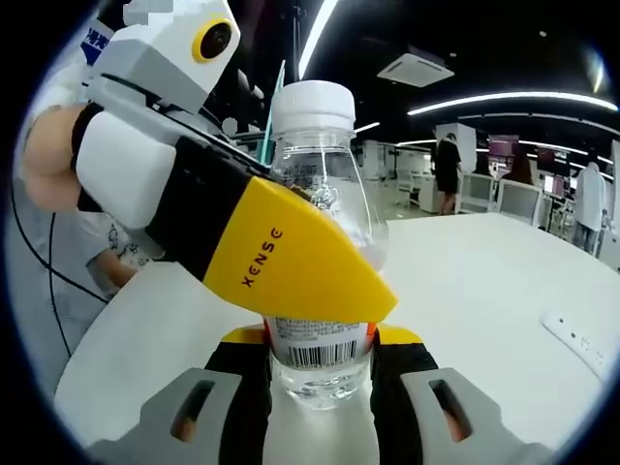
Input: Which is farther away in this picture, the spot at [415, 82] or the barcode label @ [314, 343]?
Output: The spot at [415, 82]
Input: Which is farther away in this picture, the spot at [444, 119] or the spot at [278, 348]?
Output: The spot at [444, 119]
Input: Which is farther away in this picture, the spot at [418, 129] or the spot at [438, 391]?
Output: The spot at [418, 129]
